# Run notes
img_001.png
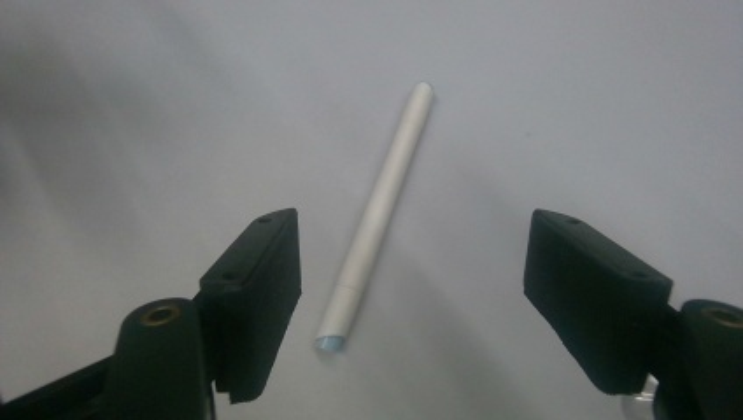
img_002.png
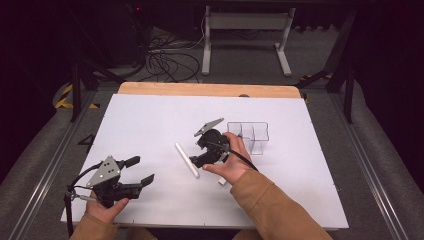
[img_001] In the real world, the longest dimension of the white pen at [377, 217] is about 0.15 metres.
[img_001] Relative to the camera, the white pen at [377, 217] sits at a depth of 0.18 metres.
